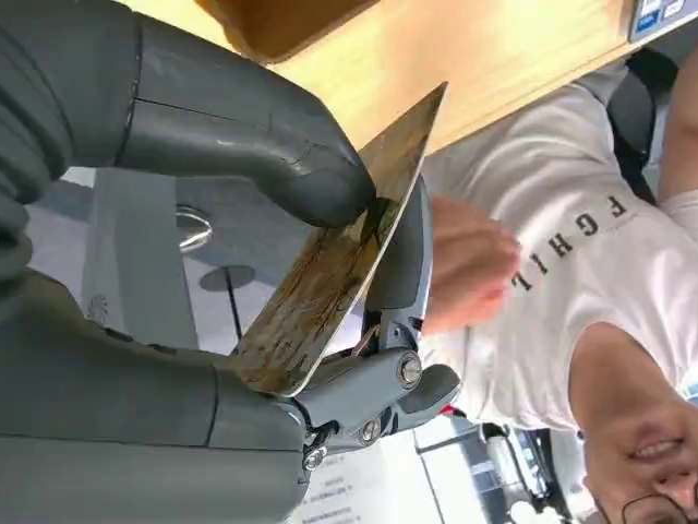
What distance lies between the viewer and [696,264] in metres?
0.637

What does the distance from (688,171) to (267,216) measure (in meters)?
1.434

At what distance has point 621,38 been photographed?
0.445 metres

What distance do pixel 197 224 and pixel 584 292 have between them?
140.4cm

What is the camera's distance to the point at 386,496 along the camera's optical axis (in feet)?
12.244

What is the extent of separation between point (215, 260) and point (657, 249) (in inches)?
67.42

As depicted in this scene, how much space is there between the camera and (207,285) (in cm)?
222.6

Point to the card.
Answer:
(345, 246)

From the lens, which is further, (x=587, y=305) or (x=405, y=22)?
(x=587, y=305)

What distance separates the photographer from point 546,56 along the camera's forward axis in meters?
0.435

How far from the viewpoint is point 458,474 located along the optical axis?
432.1 cm

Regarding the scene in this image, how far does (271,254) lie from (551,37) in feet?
5.933

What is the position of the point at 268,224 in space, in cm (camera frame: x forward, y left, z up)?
(191.2, 32.4, 15.1)

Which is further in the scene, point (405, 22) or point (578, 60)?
point (578, 60)

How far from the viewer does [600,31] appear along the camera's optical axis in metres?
0.428

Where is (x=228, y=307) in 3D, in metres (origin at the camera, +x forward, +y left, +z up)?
(2.510, 0.639, -0.241)

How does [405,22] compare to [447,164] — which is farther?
[447,164]

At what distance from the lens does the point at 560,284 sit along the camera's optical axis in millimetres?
654
